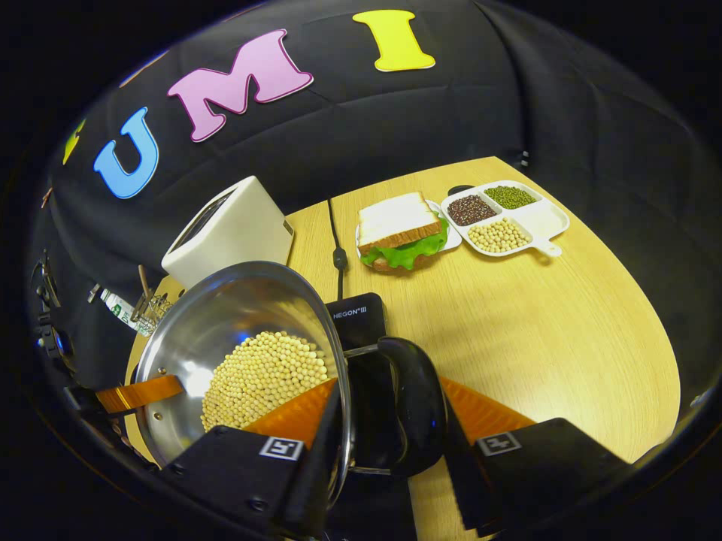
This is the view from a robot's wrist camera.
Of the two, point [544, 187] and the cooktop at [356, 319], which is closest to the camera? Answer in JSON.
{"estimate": "cooktop at [356, 319]"}
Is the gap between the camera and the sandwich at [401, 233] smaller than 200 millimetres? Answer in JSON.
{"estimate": false}
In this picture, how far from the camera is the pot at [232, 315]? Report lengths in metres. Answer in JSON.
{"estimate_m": 0.216}
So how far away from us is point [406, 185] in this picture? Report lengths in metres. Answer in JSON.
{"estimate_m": 0.436}
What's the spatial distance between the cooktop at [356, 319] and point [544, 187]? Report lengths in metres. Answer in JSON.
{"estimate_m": 0.768}
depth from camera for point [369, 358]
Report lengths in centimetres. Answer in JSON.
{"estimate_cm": 16.5}
